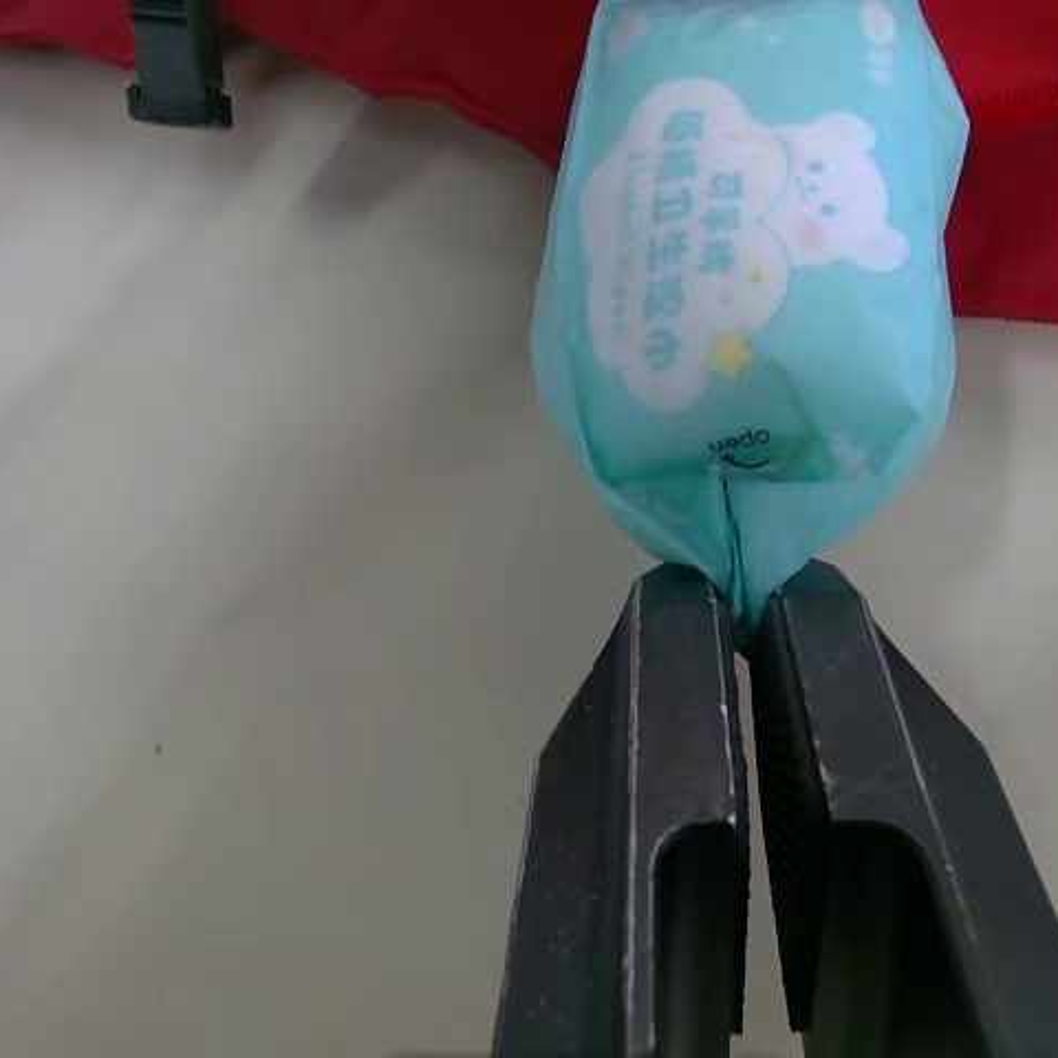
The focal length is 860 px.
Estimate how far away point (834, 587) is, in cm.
8.4
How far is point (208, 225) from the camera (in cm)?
15.0
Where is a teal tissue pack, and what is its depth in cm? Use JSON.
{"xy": [743, 351], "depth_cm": 8.3}
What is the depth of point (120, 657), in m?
0.118
